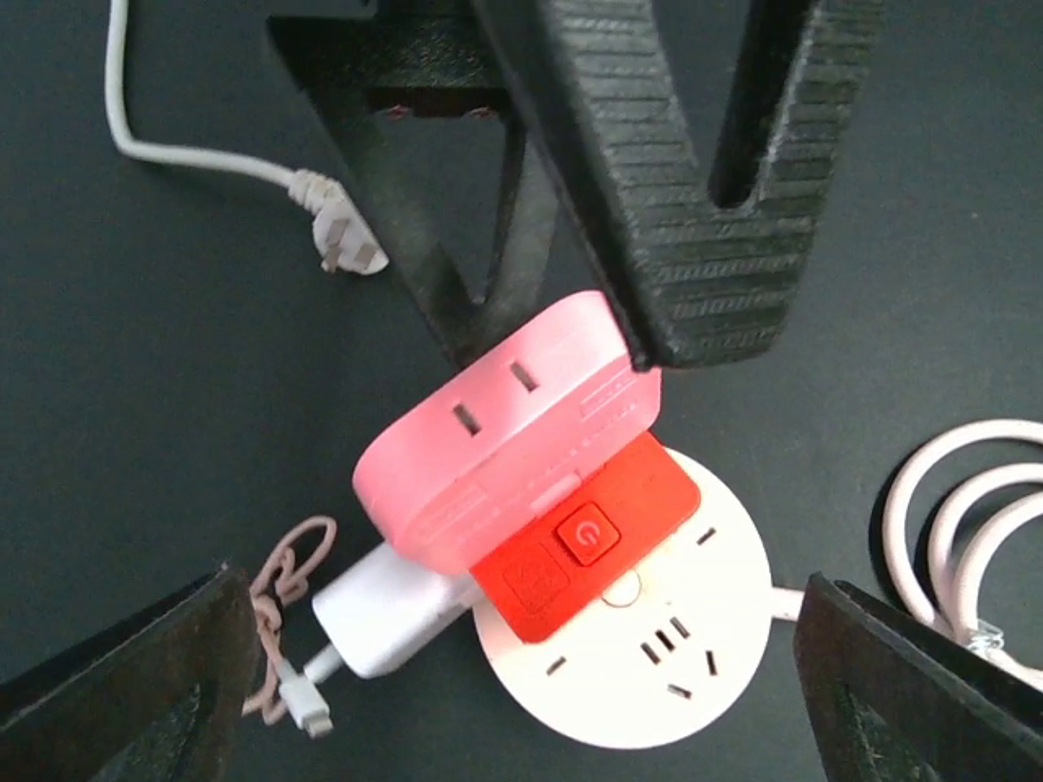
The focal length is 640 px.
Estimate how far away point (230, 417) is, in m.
0.273
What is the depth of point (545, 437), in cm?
12.4
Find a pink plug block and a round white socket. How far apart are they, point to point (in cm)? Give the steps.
Pink plug block: at (506, 440), depth ≈ 11.7 cm
Round white socket: at (657, 658), depth ≈ 20.5 cm
Gap across the image ≈ 9.0 cm
Depth gap = 20.5 − 11.7 = 8.8 cm
Distance = √(gap across the image² + depth gap²) = √(9.0² + 8.8²) = 12.6 cm
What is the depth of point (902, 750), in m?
0.070
